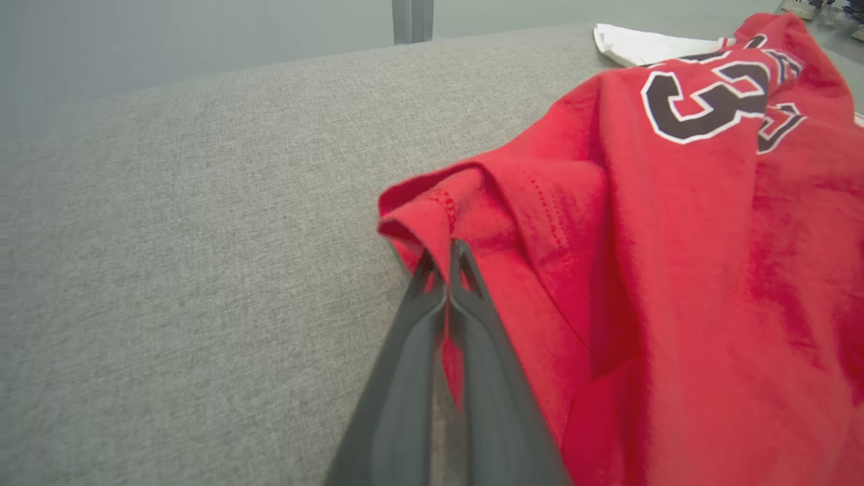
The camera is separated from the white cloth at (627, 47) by 11.2 inches.
